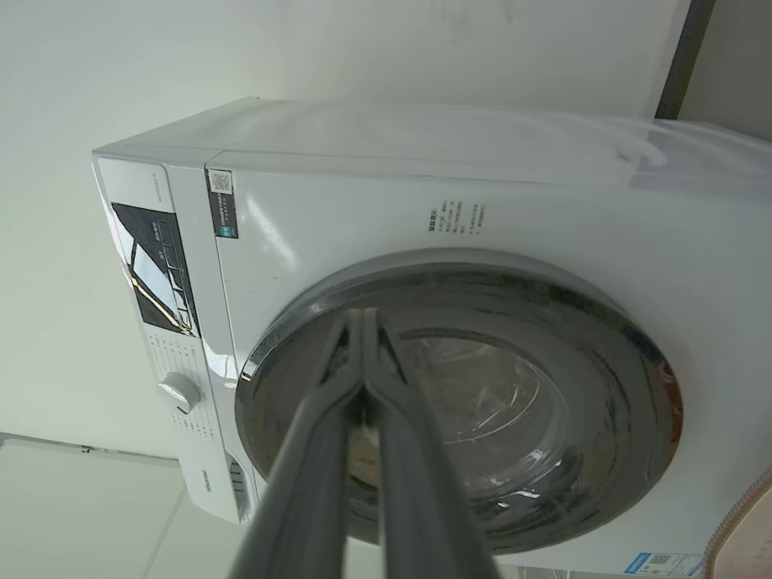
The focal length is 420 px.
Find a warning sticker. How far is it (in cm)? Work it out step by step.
Location: (456, 217)
Opposite edges: (429, 215), (484, 219)
Span in the image = √((484 − 429)² + (219 − 215)²) = 55 px
True span ≈ 4.8 cm
Depth = focal length × true span ÷ span in the image = 420 × 4.8 ÷ 55 = 36.7 cm
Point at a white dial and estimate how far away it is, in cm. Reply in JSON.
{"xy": [176, 384], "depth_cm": 51.7}
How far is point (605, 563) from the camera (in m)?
0.632
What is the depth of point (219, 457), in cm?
59.1
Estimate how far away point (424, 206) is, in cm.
36.3
